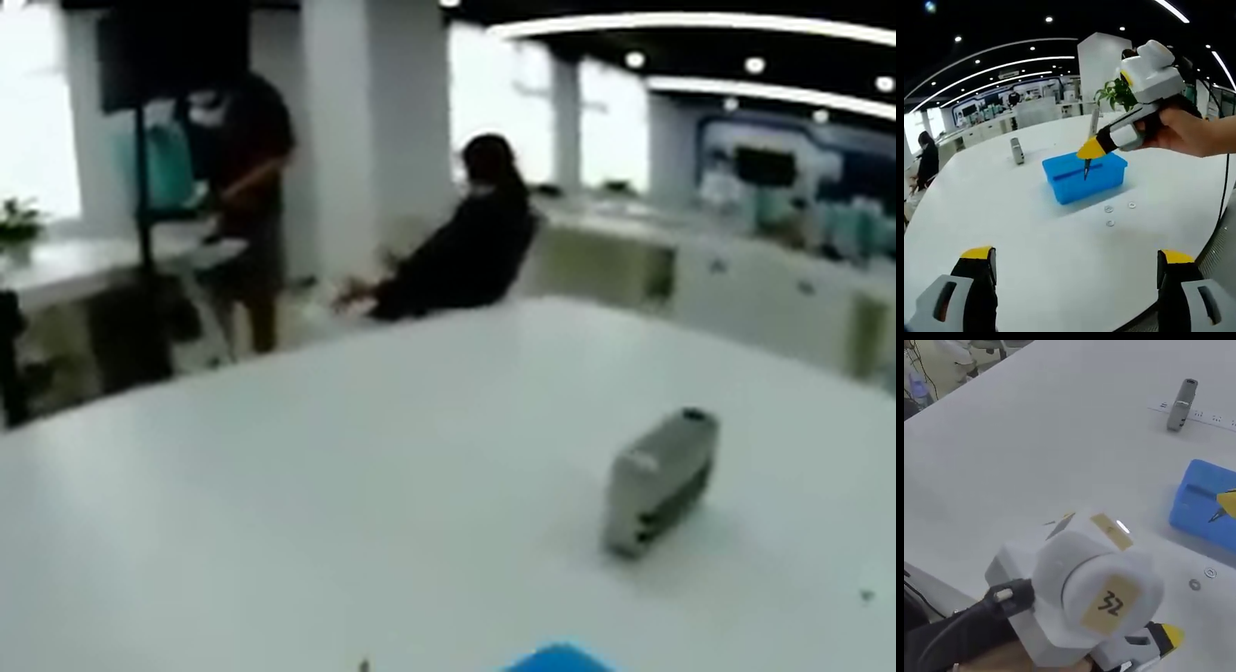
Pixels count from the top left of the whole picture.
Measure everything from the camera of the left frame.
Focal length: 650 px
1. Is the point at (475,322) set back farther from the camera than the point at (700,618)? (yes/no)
Yes.
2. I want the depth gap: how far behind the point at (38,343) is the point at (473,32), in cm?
About 252.9 cm further away.
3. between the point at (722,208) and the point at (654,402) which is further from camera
The point at (722,208) is further away.
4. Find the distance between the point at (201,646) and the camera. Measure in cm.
Approximately 28.8 cm.
